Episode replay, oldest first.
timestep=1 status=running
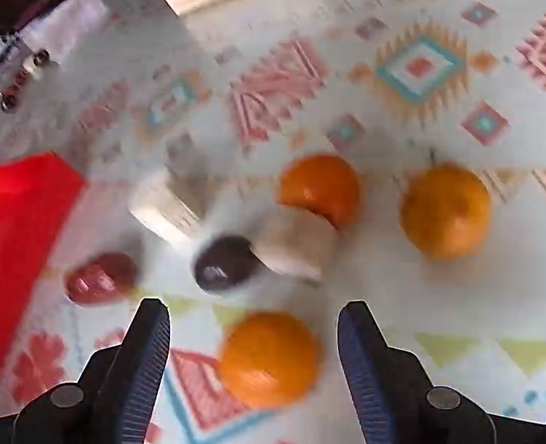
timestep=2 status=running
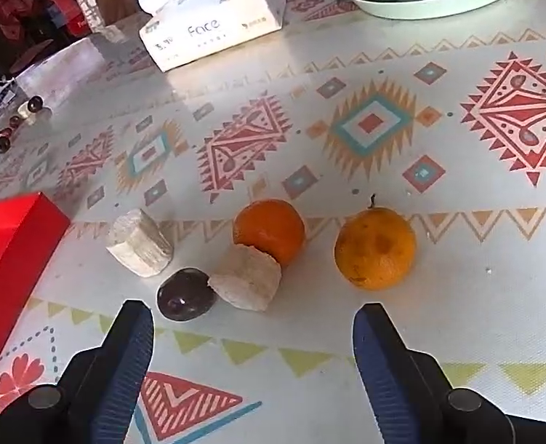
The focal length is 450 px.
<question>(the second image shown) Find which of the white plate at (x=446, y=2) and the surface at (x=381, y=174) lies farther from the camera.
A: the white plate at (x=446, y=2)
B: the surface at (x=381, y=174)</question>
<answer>A</answer>
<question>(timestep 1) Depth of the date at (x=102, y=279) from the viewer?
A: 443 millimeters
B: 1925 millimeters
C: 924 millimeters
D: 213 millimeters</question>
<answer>D</answer>
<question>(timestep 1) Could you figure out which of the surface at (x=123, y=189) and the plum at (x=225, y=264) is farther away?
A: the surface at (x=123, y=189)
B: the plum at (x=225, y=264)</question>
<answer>A</answer>
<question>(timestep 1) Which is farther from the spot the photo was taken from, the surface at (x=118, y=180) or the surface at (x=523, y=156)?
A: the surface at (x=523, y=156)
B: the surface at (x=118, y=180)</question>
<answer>B</answer>
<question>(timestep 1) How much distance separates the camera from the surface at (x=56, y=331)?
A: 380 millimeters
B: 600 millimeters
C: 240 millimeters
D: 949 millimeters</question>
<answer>C</answer>
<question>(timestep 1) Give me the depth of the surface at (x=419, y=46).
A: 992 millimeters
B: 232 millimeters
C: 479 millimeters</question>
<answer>B</answer>
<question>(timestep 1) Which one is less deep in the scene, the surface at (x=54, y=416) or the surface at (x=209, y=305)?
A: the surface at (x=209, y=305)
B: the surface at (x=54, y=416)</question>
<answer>B</answer>
